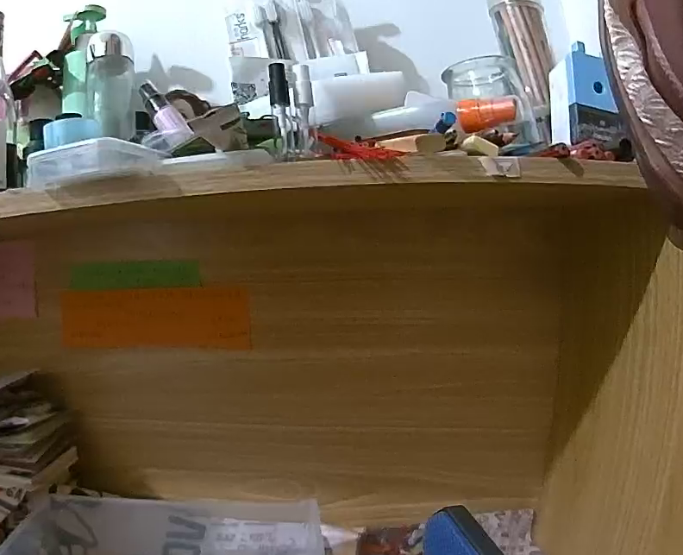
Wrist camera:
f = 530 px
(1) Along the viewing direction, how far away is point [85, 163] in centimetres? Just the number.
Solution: 26.8
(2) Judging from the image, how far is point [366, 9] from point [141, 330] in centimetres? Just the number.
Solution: 41.3
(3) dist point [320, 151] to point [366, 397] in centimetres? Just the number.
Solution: 28.3
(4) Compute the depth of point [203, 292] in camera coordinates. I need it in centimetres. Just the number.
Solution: 51.3
